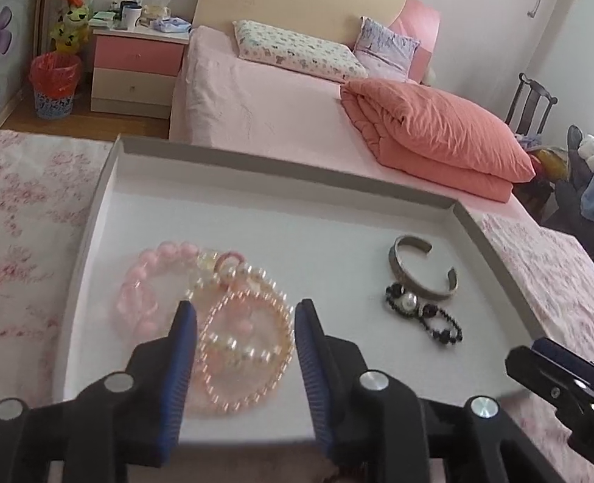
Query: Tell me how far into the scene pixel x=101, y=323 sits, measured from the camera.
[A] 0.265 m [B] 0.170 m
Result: B
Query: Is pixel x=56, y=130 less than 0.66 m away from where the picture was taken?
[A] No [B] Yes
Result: A
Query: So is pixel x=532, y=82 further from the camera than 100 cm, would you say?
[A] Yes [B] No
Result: A
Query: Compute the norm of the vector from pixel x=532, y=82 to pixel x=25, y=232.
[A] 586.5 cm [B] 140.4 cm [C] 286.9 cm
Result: C
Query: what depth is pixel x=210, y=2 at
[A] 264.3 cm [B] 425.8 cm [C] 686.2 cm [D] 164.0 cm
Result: D
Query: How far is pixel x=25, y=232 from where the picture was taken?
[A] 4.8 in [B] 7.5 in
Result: B
